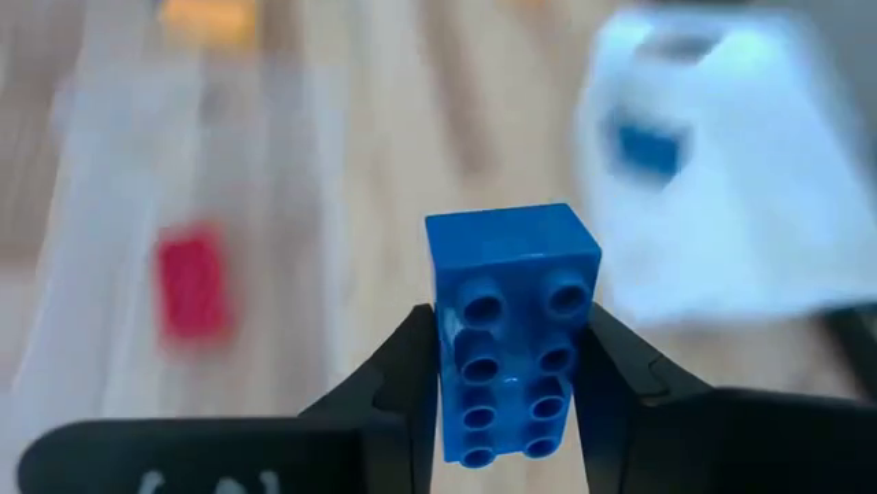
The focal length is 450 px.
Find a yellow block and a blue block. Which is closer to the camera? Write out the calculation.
Yellow block: pixel (214, 22), depth ≈ 34.8 cm
Blue block: pixel (515, 255), depth ≈ 8.0 cm
Depths: 8.0 < 34.8
Closer to the camera: blue block
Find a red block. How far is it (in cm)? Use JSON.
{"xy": [193, 276], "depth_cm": 25.6}
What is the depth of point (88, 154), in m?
0.301
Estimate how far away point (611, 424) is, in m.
0.065
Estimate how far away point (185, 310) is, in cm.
25.3
